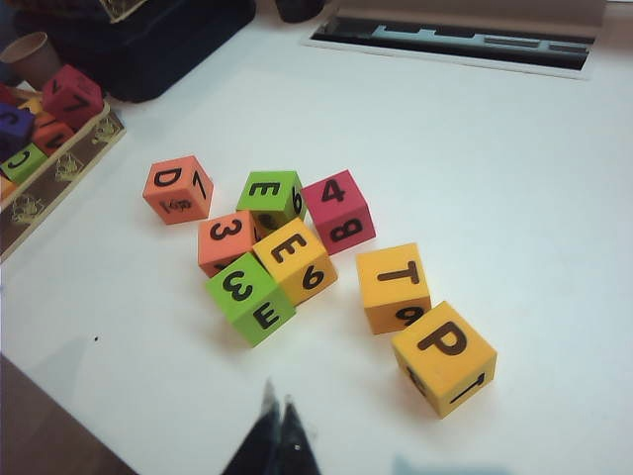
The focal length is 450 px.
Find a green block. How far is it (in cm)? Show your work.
Location: (251, 301)
Edge pixels: (227, 267), (274, 331)
Apparent size = sqrt((274 - 227)**2 + (331 - 267)**2) = 79 px
Real size ~ 6.9 cm
Depth = focal length * real size / apparent size = 450 * 6.9 / 79 = 39.3 cm
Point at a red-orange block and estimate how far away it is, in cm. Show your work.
Location: (179, 188)
Edge pixels: (144, 198), (212, 183)
Apparent size = sqrt((212 - 144)**2 + (198 - 183)**2) = 70 px
Real size ~ 7.7 cm
Depth = focal length * real size / apparent size = 450 * 7.7 / 70 = 49.5 cm
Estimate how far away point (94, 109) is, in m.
0.601
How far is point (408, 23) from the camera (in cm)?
63.8
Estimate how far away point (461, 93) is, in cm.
52.5
